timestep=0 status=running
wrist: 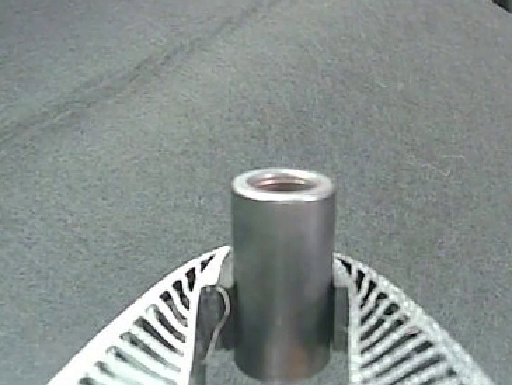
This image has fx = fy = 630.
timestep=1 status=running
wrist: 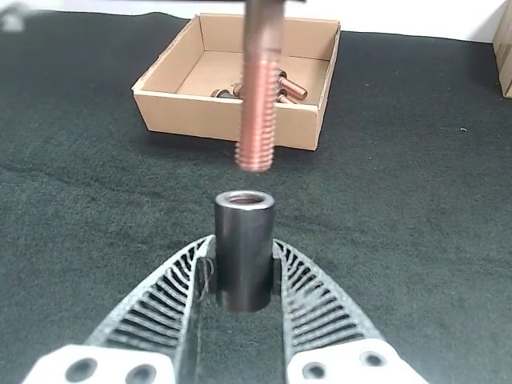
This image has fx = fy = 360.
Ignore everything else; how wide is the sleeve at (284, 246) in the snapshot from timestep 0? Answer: 1.9 centimetres
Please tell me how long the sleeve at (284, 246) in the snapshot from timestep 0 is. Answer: 4.1 centimetres
